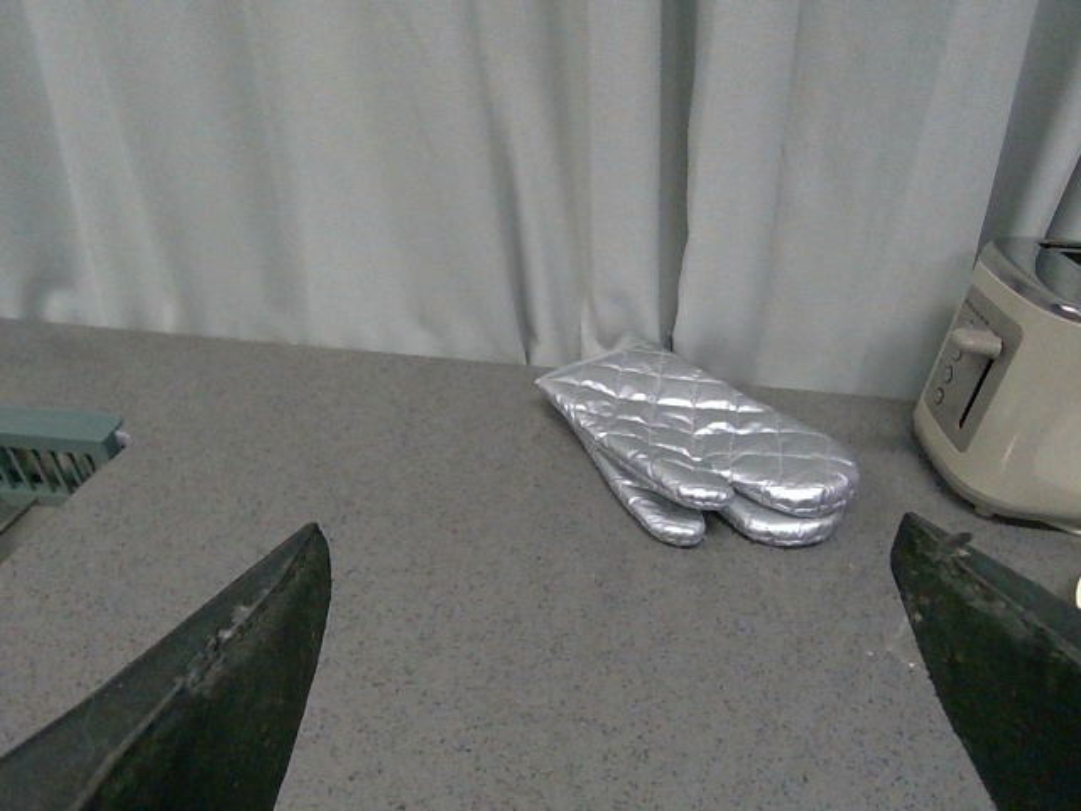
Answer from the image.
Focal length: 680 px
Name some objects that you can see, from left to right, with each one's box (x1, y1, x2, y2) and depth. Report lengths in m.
1. white curtain: [0, 0, 1081, 397]; 0.598 m
2. green plastic crate: [0, 406, 122, 505]; 0.605 m
3. silver oven mitt: [537, 346, 858, 519]; 0.568 m
4. silver oven mitt: [576, 431, 843, 547]; 0.499 m
5. beige toaster: [914, 240, 1081, 531]; 0.497 m

